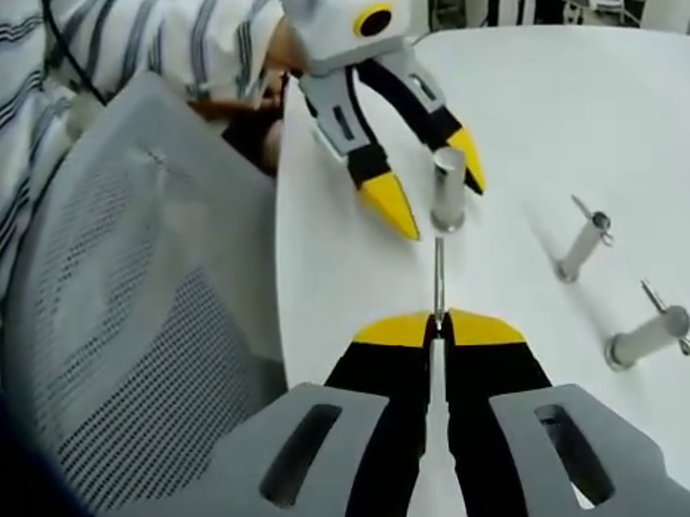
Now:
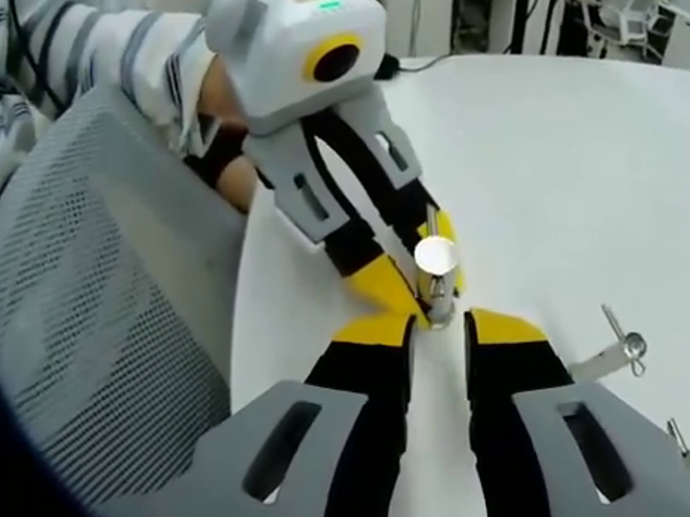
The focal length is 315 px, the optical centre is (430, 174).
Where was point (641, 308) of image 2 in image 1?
[615, 218]
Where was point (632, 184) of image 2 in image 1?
[600, 125]
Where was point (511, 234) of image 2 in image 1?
[499, 166]
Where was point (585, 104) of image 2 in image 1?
[556, 64]
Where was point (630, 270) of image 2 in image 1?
[601, 189]
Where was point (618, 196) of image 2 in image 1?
[587, 134]
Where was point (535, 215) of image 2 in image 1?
[517, 151]
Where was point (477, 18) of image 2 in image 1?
out of view
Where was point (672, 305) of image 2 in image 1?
[644, 217]
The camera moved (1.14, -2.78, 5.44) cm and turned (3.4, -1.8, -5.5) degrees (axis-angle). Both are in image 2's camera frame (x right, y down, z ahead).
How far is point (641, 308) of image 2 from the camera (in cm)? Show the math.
In image 1: (615, 218)
Lens distortion: too large to triangulate
Depth by eye ≈ 16.7 cm
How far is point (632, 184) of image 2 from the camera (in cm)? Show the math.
In image 1: (600, 125)
Lens distortion: too large to triangulate
Depth by eye ≈ 25.8 cm
